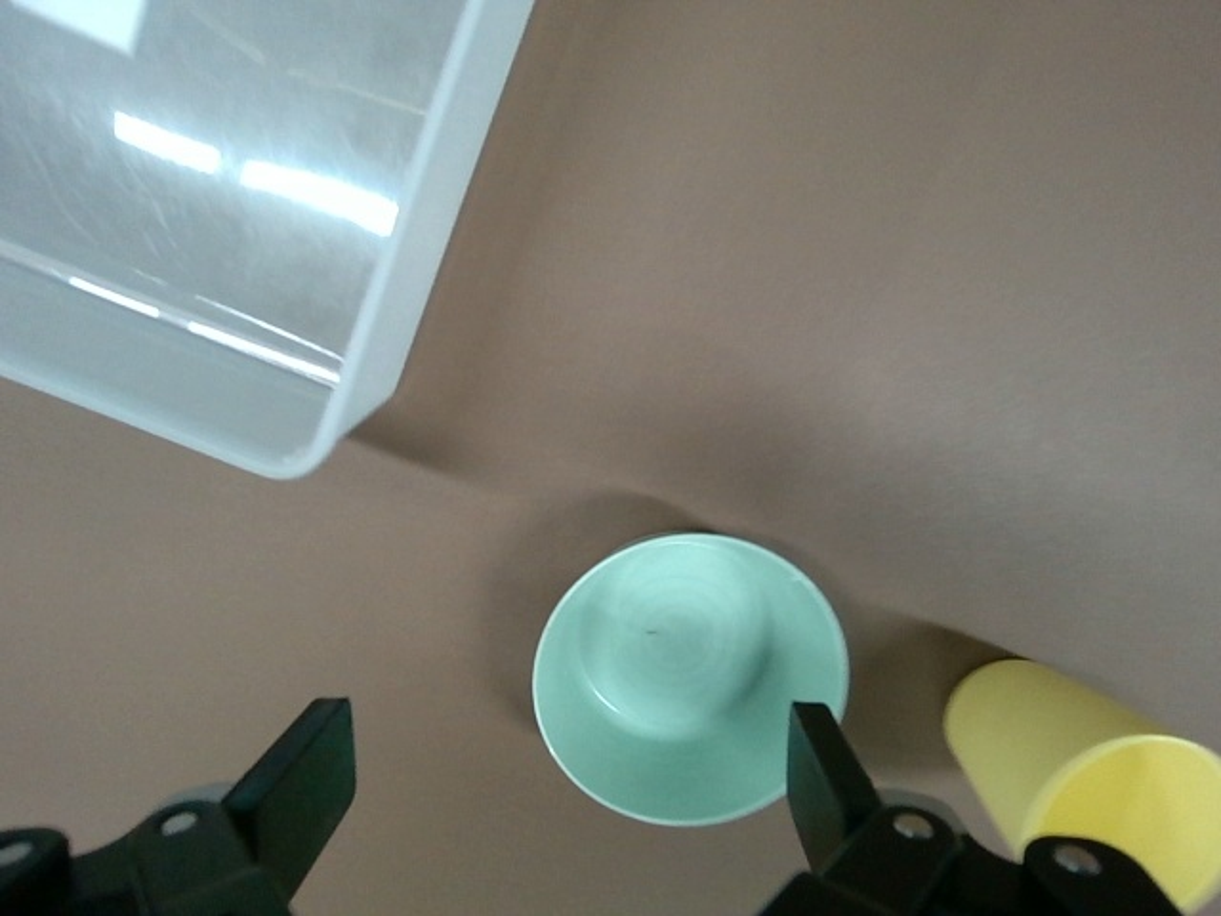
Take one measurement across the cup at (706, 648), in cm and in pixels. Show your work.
Physical span: about 11.9 cm
Edges: (597, 798), (776, 555)
Span in pixels = sqrt((776 - 597)^2 + (798 - 555)^2) = 302 px
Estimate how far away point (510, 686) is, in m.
0.325
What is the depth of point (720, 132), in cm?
28.4
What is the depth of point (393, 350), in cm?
25.3
